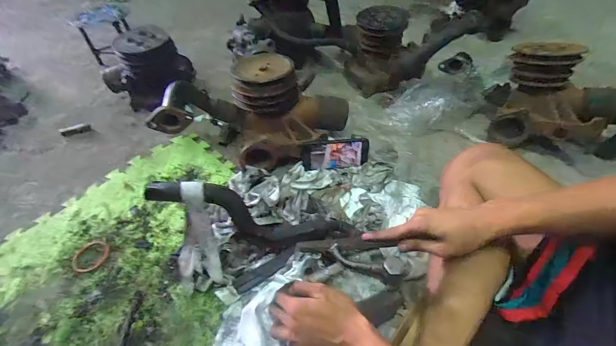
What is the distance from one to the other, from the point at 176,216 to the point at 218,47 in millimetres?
864

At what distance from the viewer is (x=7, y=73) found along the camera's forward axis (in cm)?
111.1

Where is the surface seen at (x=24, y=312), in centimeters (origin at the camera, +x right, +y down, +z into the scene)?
(-50.0, 24.7, 53.8)

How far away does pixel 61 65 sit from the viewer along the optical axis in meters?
1.18

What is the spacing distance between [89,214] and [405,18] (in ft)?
3.07

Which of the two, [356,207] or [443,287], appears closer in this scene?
[443,287]

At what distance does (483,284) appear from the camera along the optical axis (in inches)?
16.99

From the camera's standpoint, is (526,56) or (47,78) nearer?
(526,56)

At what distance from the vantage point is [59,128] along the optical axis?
91.7cm

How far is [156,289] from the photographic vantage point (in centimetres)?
56.5

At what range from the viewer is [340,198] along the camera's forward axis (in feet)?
2.23

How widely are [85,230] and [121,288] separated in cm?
18.1

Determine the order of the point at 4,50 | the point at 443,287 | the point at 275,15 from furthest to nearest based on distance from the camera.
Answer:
the point at 4,50
the point at 275,15
the point at 443,287

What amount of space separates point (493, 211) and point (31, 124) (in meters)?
1.23

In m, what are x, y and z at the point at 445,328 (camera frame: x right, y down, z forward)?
(0.188, 0.214, 0.418)

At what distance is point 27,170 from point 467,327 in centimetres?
105.0

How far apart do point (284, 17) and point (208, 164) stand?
0.59m

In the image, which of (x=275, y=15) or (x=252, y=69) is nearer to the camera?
(x=252, y=69)

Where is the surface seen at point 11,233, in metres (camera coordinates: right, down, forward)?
(-0.639, 0.130, 0.658)

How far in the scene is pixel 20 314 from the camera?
0.54 meters

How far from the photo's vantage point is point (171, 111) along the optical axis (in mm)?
581

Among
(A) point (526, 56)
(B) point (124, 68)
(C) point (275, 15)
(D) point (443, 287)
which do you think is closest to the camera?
(D) point (443, 287)

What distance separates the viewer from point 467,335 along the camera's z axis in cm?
40.6
